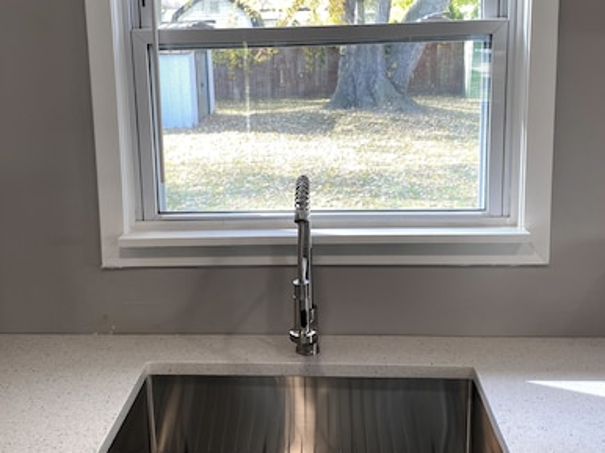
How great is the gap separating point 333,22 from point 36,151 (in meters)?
0.74

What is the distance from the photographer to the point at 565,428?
1.38 metres

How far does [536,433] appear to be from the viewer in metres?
1.36

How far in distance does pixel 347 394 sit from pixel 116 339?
551 millimetres

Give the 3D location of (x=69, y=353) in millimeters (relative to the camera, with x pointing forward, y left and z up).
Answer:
(1704, 524, -285)

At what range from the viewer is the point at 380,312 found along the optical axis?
1771 mm

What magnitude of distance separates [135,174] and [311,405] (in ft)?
2.18

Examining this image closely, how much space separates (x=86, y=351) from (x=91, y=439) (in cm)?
40

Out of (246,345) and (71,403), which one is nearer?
(71,403)

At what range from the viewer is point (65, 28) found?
164 cm

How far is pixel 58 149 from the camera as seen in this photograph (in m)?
1.71

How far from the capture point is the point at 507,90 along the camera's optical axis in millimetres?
1703

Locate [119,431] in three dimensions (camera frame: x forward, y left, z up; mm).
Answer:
(1452, 348, -390)

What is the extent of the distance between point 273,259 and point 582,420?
72cm

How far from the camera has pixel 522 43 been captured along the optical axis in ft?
5.41

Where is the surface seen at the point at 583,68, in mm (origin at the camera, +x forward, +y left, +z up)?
(1616, -596, 337)

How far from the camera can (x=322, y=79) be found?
1.74 meters

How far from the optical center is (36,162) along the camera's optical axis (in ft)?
5.63

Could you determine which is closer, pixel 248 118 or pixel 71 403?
pixel 71 403

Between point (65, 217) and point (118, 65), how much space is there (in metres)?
0.38
